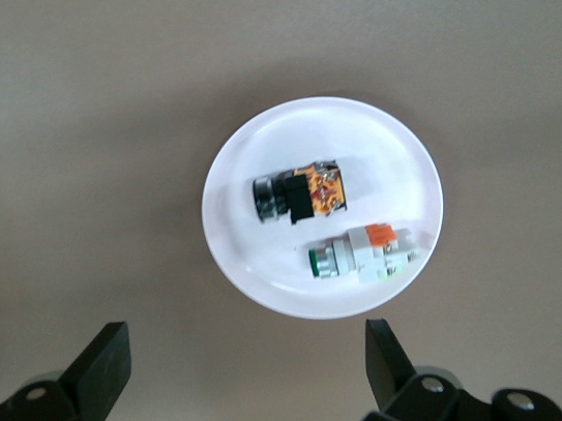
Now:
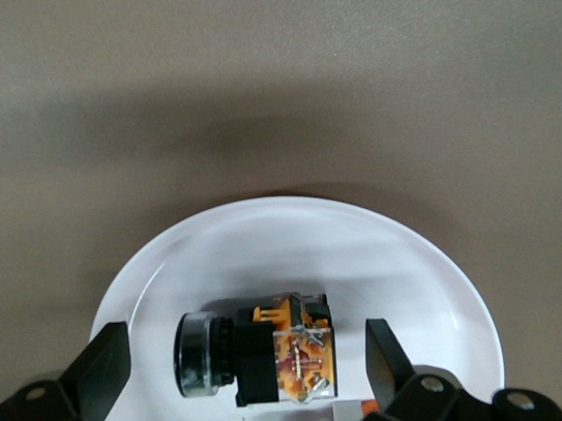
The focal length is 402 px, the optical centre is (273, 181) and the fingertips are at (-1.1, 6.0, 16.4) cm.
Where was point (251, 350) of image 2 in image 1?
[295, 187]
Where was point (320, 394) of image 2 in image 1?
[337, 210]
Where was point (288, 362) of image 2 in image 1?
[317, 193]
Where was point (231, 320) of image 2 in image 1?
[282, 177]
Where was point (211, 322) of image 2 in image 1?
[271, 181]
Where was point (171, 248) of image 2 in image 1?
[240, 144]
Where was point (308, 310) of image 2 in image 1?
[325, 165]
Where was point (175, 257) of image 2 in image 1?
[242, 151]
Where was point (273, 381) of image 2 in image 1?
[310, 205]
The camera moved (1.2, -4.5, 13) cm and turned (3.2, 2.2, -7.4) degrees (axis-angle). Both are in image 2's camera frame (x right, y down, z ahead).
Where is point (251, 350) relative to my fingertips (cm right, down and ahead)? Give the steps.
Same point in image 1: (295, 187)
Lens distortion: small
Without the rotation = (295, 187) rotated by (-3.2, -2.2, 7.4) degrees = (277, 211)
Shift in y = 211 - 350 = -139 px
Pixels from centre = 211 - 181 = 30 px
Depth = (focal length · move down - pixels from centre · move ahead) / shift = (402 · (-4.5) - 30 · 13) / (-139) = (-1809 - 390) / (-139) = -2199 / (-139) = 15.8 cm
Right of the camera = (x - centre x) · depth / focal length = (251 - 273) · 15.8 / 402 = -0.9 cm
Down from the camera = (y - centre y) · depth / focal length = (350 - 181) · 15.8 / 402 = 6.6 cm
From the fingertips = (right, down, depth) - fingertips = (-0.9, 6.6, 15.8) - (-1.1, 6.0, 16.4) = (0.2, 0.6, -0.6) cm
Between the fingers? yes
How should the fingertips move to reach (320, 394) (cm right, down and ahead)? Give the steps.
Same point in image 1: (337, 210)
Lens distortion: small
Without the rotation = (337, 210) rotated by (-3.2, -2.2, 7.4) degrees = (316, 239)
Shift in y = 239 - 394 = -155 px
Pixels from centre = 239 - 181 = 58 px
Depth = (focal length · move down - pixels from centre · move ahead) / shift = (402 · (-4.5) - 58 · 13) / (-155) = (-1809 - 754) / (-155) = -2563 / (-155) = 16.5 cm
Right of the camera = (x - centre x) · depth / focal length = (320 - 273) · 16.5 / 402 = 1.9 cm
Down from the camera = (y - centre y) · depth / focal length = (394 - 181) · 16.5 / 402 = 8.7 cm
From the fingertips = (right, down, depth) - fingertips = (1.9, 8.7, 16.5) - (-1.1, 6.0, 16.4) = (3.0, 2.7, 0.1) cm
Between the fingers? no
